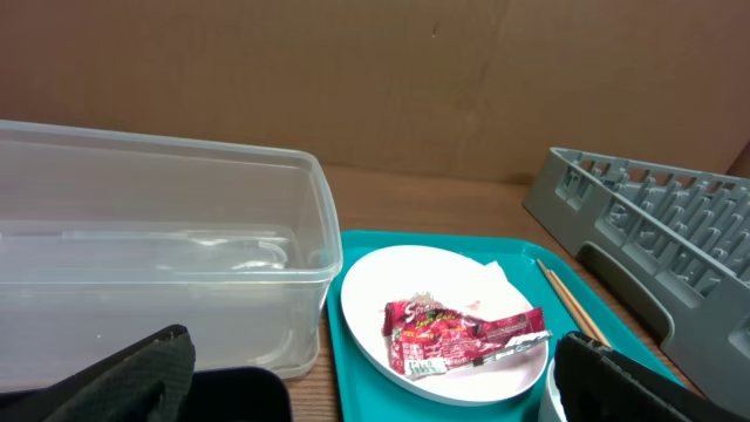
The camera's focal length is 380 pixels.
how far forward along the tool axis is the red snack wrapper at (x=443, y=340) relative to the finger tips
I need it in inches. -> 6.4 inches.
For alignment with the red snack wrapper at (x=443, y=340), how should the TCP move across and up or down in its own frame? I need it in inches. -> Right: 2.2 inches and down: 6.2 inches.
